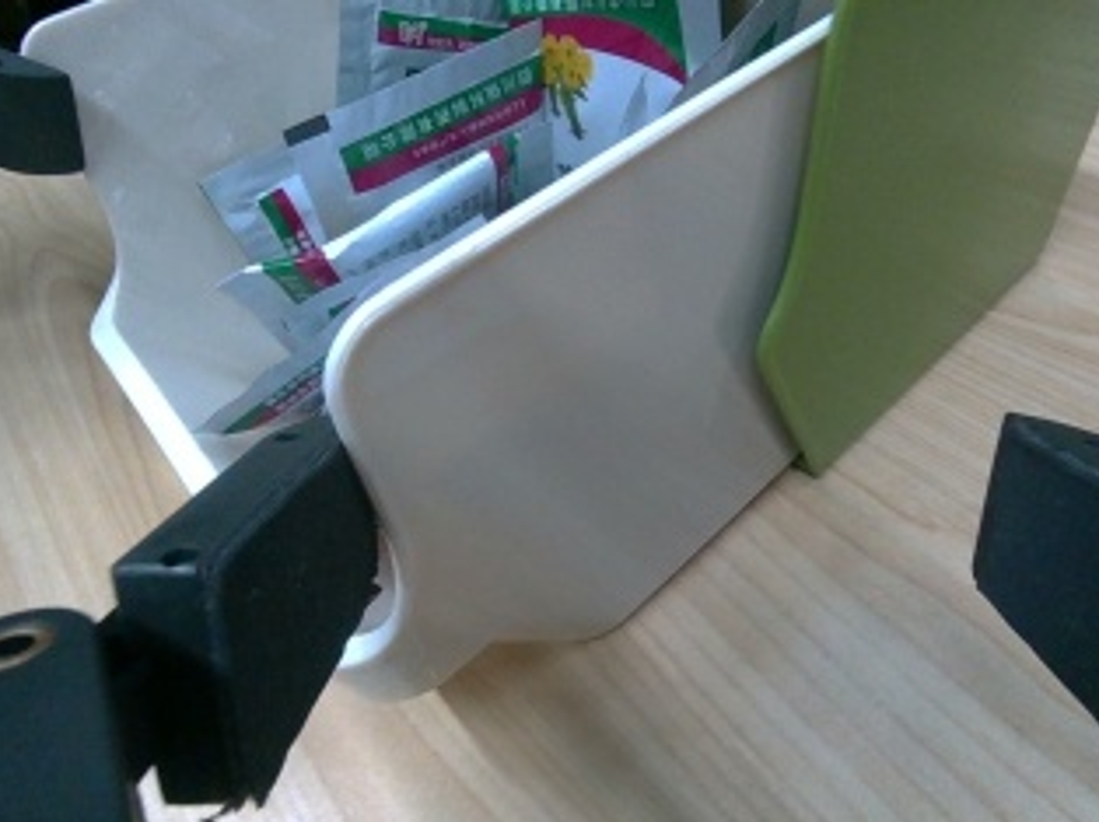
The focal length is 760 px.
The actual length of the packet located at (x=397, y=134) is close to 2.4 inches.
